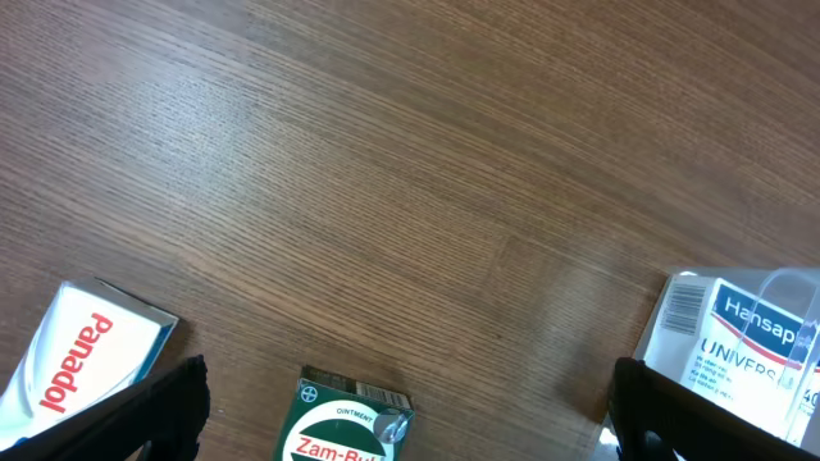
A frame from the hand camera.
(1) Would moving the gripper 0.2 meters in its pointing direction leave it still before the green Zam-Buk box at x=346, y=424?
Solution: No.
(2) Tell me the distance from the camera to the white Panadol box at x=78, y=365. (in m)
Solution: About 0.191 meters.
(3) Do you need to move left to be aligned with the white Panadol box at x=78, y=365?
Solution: Yes.
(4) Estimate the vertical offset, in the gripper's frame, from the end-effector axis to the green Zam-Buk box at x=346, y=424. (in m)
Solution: Down: 0.107 meters.
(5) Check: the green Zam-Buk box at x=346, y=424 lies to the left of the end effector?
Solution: Yes.
